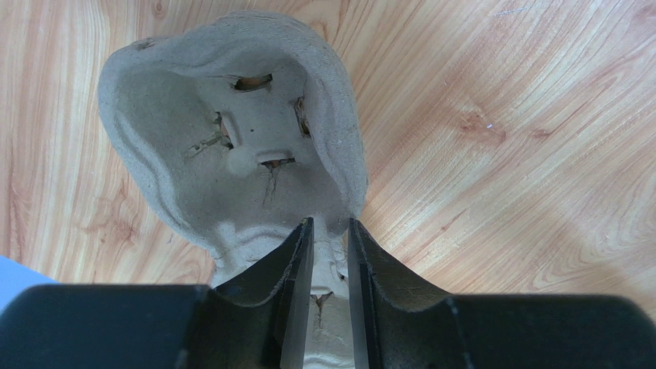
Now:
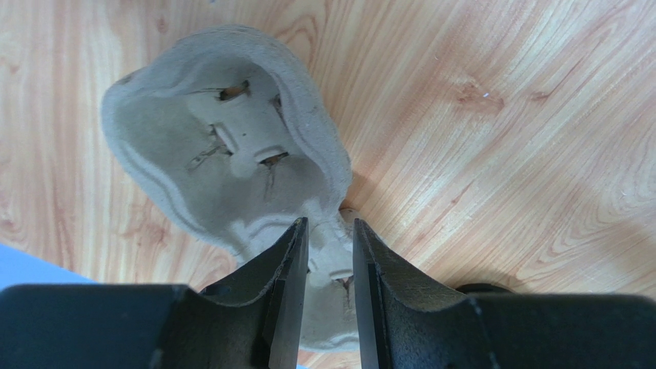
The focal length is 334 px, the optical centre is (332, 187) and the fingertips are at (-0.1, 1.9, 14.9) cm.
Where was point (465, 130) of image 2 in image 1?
[464, 159]
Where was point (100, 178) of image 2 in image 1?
[67, 166]
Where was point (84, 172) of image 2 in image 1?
[49, 158]
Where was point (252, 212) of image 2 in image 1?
[247, 217]
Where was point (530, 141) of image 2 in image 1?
[526, 177]
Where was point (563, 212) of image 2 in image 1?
[548, 249]
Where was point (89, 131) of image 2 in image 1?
[60, 113]
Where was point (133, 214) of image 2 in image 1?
[100, 208]
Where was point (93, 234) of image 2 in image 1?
[50, 225]
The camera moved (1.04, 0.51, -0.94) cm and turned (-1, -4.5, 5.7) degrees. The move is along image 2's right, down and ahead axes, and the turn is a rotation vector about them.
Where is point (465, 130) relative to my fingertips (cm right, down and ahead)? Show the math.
In image 1: (464, 159)
Lens distortion: small
With the camera's turn undone = (464, 159) rotated by (1, 4.5, -5.7) degrees = (492, 137)
Shift in x = 492 - 465 = 27 px
Pixels from centre = 492 - 332 = 160 px
Depth = (focal length · move right - pixels from centre · move ahead) / shift = (334 · 1.04 - 160 · (-0.94)) / 27 = (347.36 - (-150.4)) / 27 = 497.76 / 27 = 18.4 cm
Right of the camera = (x - centre x) · depth / focal length = (465 - 332) · 18.4 / 334 = 7.3 cm
Down from the camera = (y - centre y) · depth / focal length = (130 - 187) · 18.4 / 334 = -3.1 cm
Offset = (right, down, depth) - fingertips = (7.3, -3.1, 18.4) - (-0.1, 1.9, 14.9) = (7.4, -5.0, 3.5) cm
Between the fingers? no
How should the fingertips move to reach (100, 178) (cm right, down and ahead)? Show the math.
In image 1: (67, 166)
Lens distortion: small
With the camera's turn undone = (67, 166) rotated by (1, 4.5, -5.7) degrees = (106, 185)
Shift in y = 185 - 178 = 7 px, too small to triangulate
Estimated depth ≈ 24.8 cm
Right of the camera ≈ -17.5 cm
Down from the camera ≈ -0.7 cm
Offset = (right, down, depth) - fingertips = (-17.5, -0.7, 24.8) - (-0.1, 1.9, 14.9) = (-17.4, -2.6, 9.9) cm
Between the fingers? no
